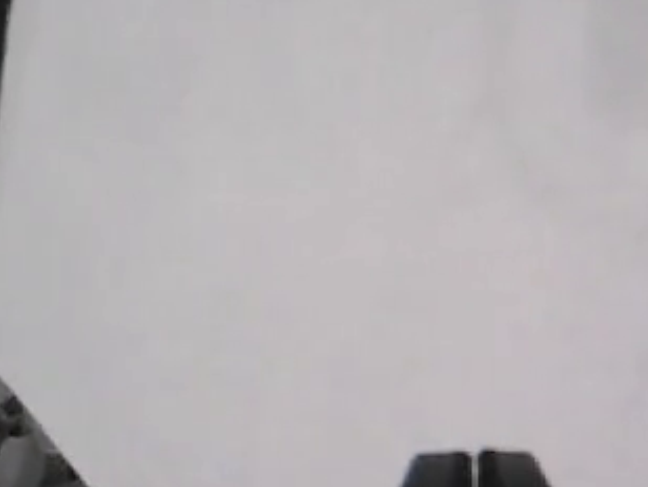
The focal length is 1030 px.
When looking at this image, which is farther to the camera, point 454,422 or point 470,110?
point 454,422

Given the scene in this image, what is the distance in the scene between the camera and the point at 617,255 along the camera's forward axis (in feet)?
0.660

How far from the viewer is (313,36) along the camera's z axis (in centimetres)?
24.1

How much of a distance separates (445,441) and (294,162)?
0.078 m

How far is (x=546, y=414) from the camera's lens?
228mm

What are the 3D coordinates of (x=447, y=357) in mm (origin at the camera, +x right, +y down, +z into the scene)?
(29, 27, 244)

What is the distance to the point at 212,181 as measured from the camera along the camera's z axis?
28.4 cm

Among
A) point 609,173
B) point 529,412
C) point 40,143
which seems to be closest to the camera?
point 609,173

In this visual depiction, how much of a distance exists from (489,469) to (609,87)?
106 mm

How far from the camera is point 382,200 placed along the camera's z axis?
24.2cm

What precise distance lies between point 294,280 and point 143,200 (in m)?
0.061

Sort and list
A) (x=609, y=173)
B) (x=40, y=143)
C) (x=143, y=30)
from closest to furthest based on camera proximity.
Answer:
(x=609, y=173) → (x=143, y=30) → (x=40, y=143)

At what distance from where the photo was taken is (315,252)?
10.42 inches

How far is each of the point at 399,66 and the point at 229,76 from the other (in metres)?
0.057

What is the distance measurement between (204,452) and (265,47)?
0.138m

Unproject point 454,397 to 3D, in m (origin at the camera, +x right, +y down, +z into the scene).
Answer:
(0.031, 0.037, 0.246)

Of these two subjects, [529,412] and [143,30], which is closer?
[529,412]

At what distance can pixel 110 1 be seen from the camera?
0.289m

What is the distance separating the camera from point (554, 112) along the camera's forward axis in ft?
0.660

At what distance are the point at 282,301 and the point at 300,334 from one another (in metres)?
0.010

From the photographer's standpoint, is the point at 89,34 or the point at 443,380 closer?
the point at 443,380

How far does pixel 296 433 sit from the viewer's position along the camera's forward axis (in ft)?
0.966

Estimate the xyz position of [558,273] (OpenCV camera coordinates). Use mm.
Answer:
(49, 6, 213)
